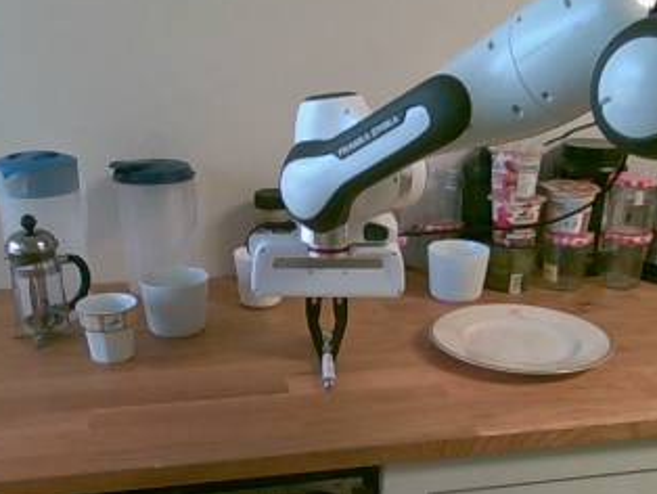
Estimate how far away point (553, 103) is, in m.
0.73
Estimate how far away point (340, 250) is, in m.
1.06
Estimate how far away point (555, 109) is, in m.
0.74
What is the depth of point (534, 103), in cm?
74.1
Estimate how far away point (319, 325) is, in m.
1.12
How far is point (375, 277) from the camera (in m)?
1.08
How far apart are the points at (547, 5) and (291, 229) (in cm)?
44.2
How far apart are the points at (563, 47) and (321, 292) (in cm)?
47.3
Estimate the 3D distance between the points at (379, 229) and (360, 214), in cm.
12.1
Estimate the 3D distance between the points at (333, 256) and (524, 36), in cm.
39.5
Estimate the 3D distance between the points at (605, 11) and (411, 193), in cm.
32.2
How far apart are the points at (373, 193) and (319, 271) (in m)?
0.19
